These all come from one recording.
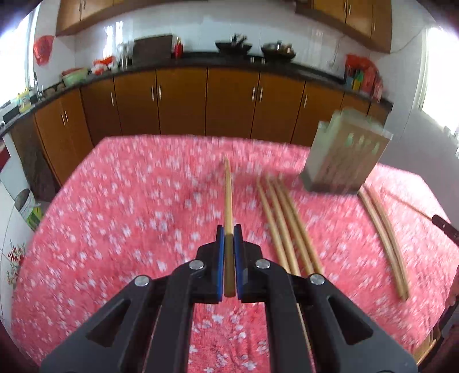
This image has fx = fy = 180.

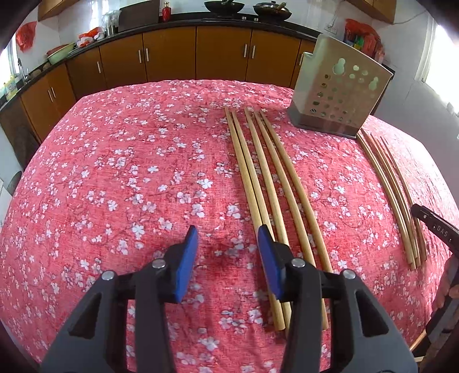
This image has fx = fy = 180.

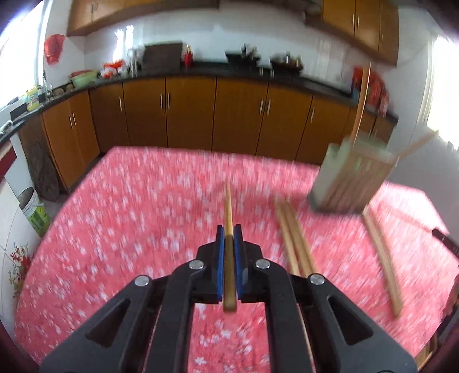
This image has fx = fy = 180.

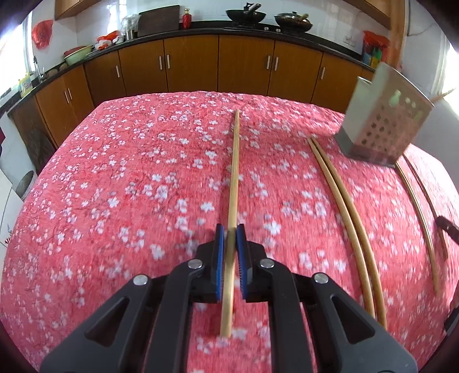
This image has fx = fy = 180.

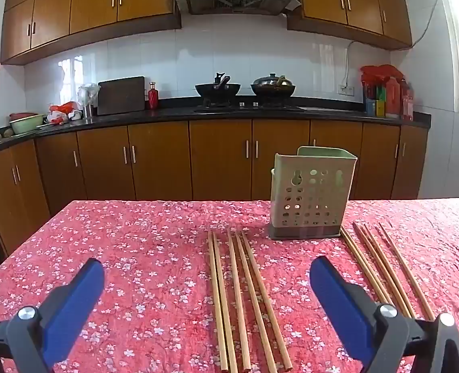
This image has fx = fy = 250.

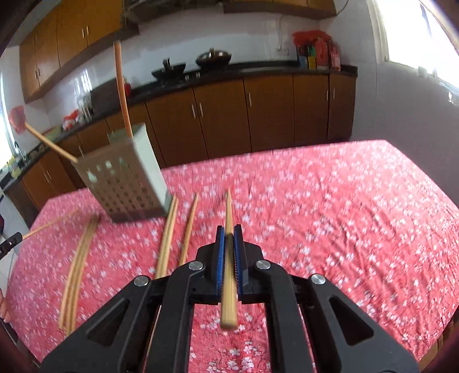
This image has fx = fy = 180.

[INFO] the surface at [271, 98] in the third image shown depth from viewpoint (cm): 117.9
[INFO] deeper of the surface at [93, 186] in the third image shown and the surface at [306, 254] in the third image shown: surface at [93, 186] in the third image shown
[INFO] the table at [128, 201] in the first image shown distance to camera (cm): 23.0
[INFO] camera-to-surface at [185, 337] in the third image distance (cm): 4.0
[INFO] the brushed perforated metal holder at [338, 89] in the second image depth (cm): 17.3
